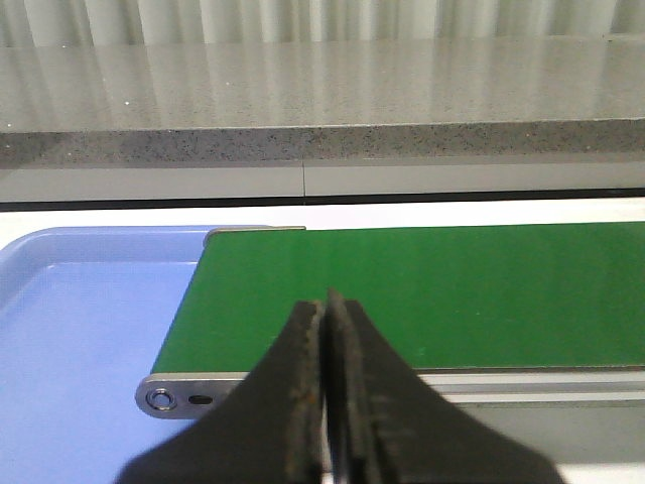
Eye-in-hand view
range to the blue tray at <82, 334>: 37.9 centimetres.
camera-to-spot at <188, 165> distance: 54.9 centimetres.
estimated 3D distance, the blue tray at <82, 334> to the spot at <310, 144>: 28.3 centimetres.
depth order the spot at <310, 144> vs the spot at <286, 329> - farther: The spot at <310, 144>.
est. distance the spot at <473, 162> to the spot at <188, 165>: 31.3 centimetres.
